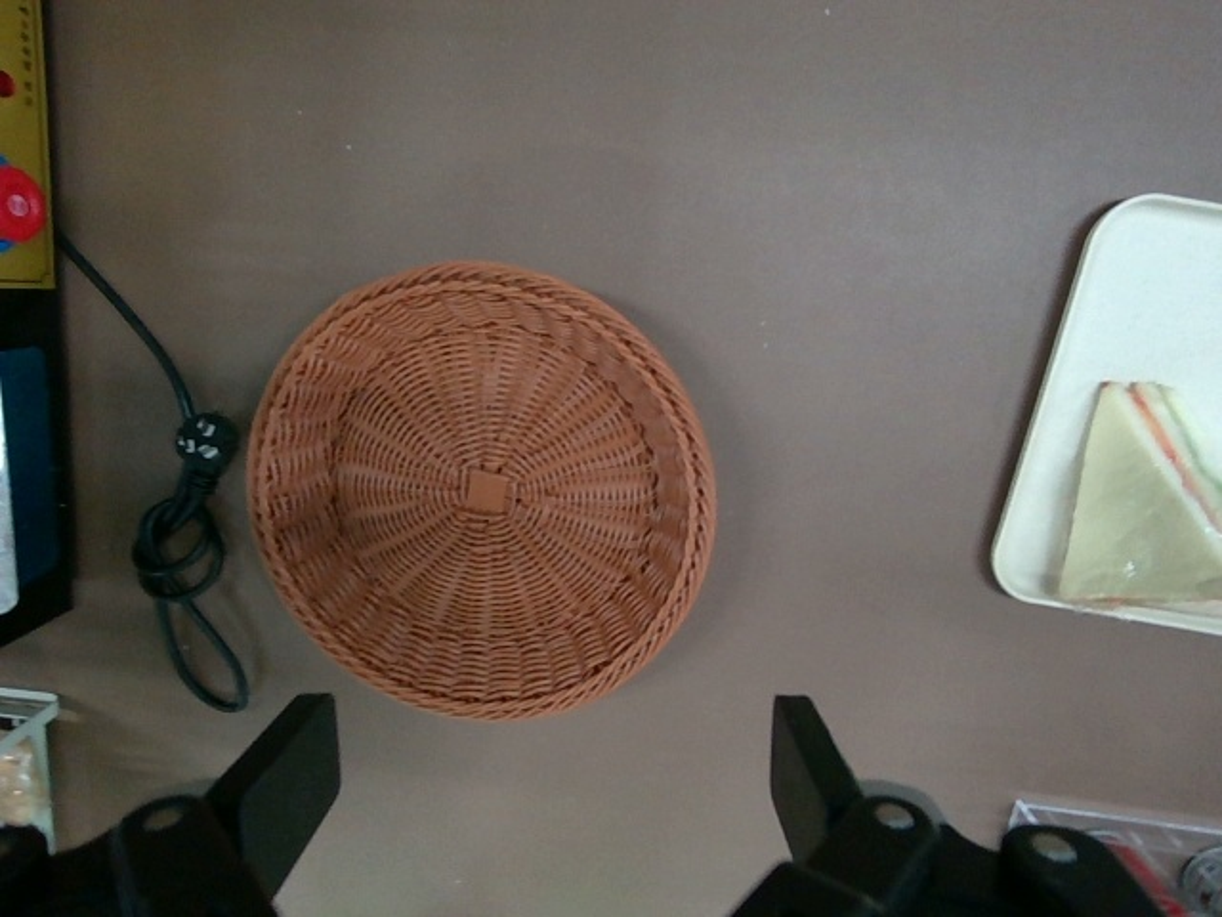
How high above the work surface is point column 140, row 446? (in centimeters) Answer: 0.0 cm
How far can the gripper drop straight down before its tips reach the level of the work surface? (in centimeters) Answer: 34.3 cm
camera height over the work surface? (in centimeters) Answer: 48.9 cm
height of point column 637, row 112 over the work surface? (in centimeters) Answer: 0.0 cm
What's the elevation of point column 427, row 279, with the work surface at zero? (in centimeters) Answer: 5.4 cm
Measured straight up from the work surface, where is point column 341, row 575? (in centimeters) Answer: 2.5 cm
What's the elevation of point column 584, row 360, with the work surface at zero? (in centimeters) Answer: 1.6 cm
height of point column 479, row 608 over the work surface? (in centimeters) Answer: 1.6 cm
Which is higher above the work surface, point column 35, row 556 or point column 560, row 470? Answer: Point column 35, row 556
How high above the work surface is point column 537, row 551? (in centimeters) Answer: 1.6 cm
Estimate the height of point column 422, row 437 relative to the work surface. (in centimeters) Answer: 1.6 cm
